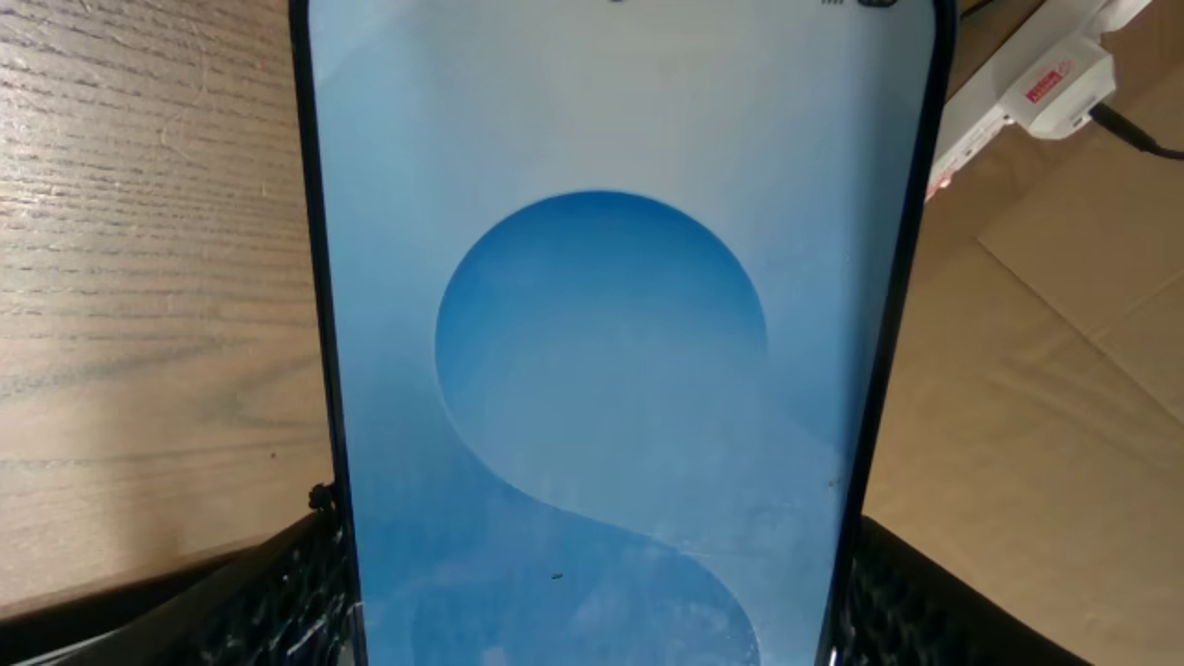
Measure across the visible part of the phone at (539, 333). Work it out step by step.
Actual size ≈ 7.4 cm
Opposite edges: (322, 333), (894, 333)
Size in the image = 894 − 322 = 572 px
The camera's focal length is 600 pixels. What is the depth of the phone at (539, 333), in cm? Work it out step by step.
Depth = focal length × actual size / size in the image = 600 × 7.4 / 572 = 7.8 cm
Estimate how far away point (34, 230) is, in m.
0.151
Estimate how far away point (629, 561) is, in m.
0.087
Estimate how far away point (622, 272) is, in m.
0.075
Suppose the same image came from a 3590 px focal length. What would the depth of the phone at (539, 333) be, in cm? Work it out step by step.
Depth = focal length × actual size / size in the image = 3590 × 7.4 / 572 = 46.4 cm
